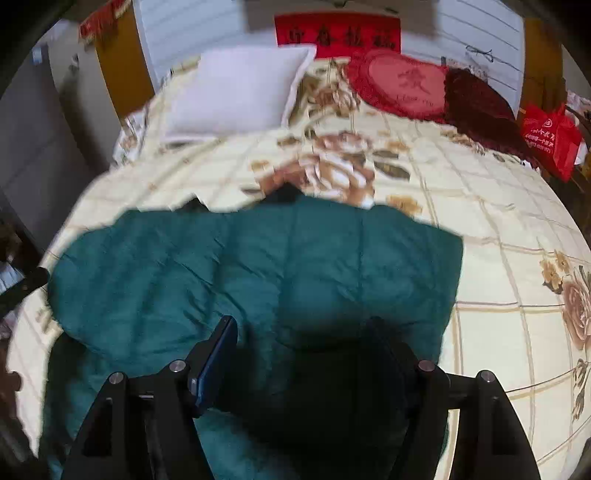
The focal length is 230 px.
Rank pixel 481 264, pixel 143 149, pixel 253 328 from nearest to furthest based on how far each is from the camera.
pixel 253 328 < pixel 481 264 < pixel 143 149

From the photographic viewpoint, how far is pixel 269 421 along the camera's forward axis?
3.90 inches

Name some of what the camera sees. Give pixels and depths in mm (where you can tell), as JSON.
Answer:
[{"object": "teal garment", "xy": [258, 266], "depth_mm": 157}, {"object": "white pillow", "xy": [236, 92], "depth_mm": 481}, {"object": "bed", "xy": [499, 332]}, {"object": "red cushion", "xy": [402, 85], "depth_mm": 564}]

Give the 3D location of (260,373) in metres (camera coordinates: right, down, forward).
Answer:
(-0.021, 0.063, 0.116)

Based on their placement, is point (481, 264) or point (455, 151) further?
point (455, 151)

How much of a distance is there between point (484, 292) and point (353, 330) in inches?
7.13

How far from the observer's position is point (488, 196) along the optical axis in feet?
0.912

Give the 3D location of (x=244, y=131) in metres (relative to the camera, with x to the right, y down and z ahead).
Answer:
(-0.139, -0.346, 0.522)

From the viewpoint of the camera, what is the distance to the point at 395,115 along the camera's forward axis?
63.1cm

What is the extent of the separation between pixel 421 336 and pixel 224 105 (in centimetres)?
66.5

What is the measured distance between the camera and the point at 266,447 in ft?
0.293

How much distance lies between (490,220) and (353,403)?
1.070 feet

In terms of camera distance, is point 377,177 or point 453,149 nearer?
point 377,177

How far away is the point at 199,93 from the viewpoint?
48.9 centimetres

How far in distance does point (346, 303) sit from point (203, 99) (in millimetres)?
679

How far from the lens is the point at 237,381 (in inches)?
4.48

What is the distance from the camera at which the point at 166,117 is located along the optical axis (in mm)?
598

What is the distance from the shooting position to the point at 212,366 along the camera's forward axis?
0.252 feet
